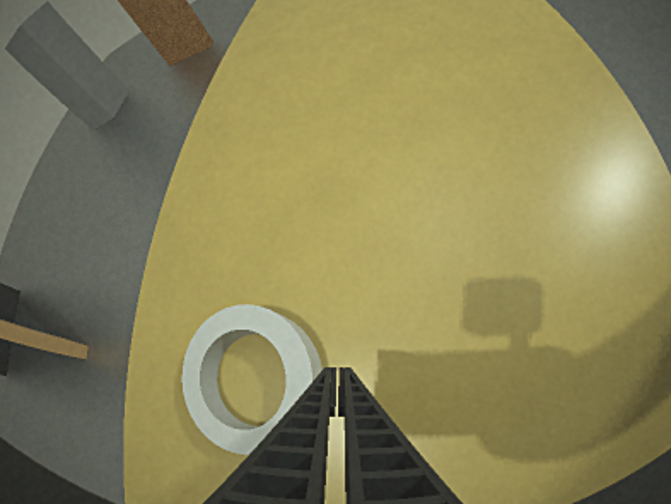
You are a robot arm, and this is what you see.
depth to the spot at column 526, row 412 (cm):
16.7
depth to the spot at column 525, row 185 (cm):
22.9
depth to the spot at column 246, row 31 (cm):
48.3
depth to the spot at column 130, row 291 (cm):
125.3
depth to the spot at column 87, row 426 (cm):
104.3
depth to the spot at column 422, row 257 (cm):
23.2
